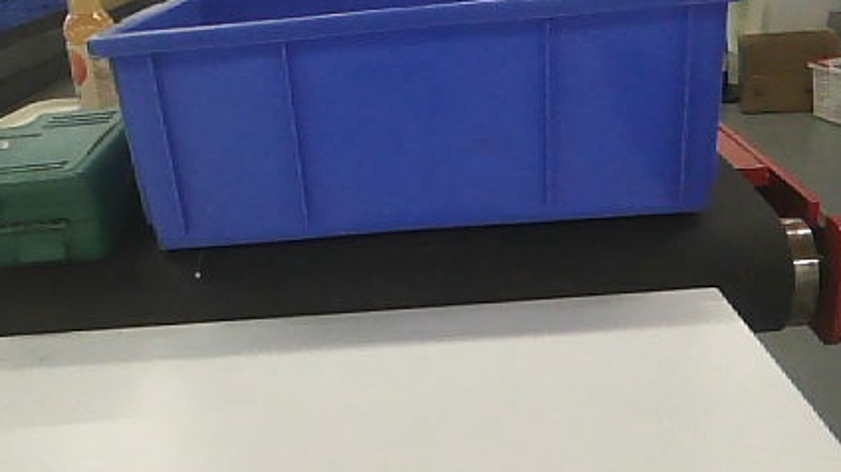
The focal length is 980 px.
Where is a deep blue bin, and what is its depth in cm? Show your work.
Position in the image: (498, 92)
Edge pixels: (125, 119), (720, 77)
Apparent size = √((720 − 125)² + (119 − 77)²) = 596 px
True size ≈ 44.0 cm
Depth = focal length × true size ÷ apparent size = 980 × 44.0 ÷ 596 = 72.3 cm
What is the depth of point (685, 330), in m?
0.66
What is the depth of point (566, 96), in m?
0.72
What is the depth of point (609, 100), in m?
0.72
